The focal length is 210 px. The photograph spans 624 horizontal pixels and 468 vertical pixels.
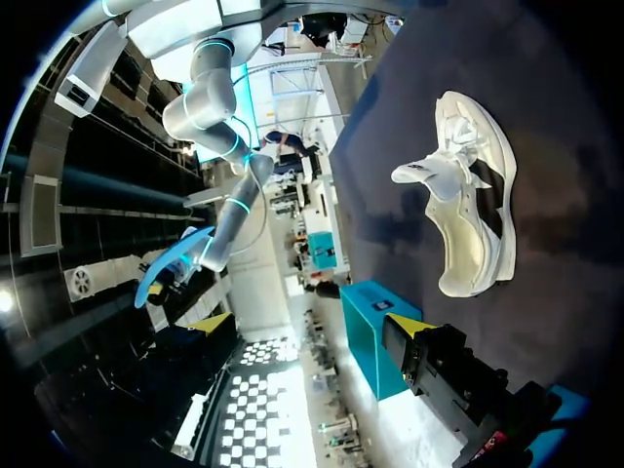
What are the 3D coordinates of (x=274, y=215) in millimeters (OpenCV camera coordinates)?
(-1221, -780, 6941)

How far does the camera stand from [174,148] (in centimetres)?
495.0

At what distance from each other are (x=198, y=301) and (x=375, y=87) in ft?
22.314

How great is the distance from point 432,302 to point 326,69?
3.566 m

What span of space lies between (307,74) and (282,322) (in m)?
7.762

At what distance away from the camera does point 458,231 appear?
0.745ft

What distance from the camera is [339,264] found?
1641 millimetres

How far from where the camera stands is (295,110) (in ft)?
11.290

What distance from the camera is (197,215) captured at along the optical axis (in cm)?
680.0

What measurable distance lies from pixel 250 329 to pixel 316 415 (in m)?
4.270

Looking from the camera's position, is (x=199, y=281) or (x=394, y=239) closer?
(x=394, y=239)

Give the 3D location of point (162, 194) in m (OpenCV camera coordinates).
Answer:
(-4.049, -1.214, 4.498)

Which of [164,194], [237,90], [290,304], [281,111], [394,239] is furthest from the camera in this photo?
[290,304]

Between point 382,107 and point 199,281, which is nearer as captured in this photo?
point 382,107

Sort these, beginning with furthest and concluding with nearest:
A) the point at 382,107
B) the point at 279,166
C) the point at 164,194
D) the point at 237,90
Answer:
the point at 164,194, the point at 279,166, the point at 237,90, the point at 382,107

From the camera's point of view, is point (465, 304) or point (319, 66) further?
point (319, 66)

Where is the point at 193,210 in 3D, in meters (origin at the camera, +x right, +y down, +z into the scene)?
(-4.227, -1.041, 6.577)

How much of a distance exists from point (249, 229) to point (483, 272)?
7.354m

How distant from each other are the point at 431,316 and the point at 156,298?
2.206ft

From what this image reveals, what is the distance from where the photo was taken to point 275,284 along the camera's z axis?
24.348 ft

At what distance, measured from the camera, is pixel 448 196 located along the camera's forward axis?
6.72 inches

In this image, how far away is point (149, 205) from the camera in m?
4.478

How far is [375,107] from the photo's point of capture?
0.467 metres
